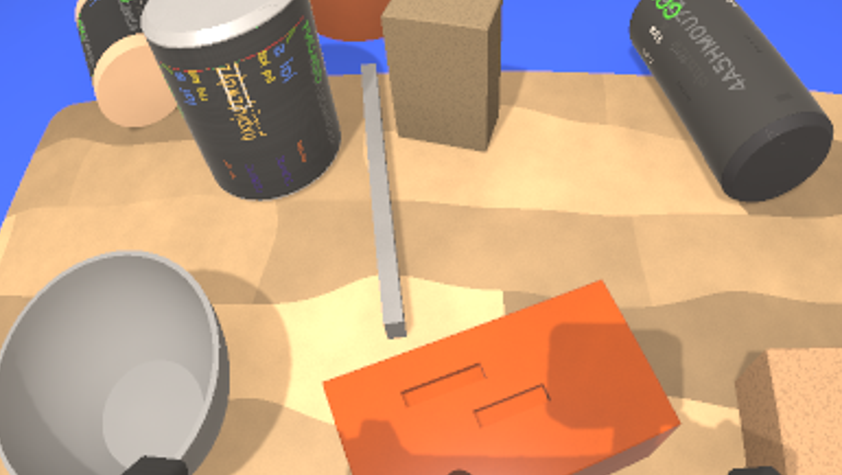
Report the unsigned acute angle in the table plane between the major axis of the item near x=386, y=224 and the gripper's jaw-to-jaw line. 81°
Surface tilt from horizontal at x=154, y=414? 0°
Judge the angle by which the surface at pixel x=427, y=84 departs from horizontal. 90°
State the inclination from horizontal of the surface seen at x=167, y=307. 61°
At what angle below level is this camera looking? 56°
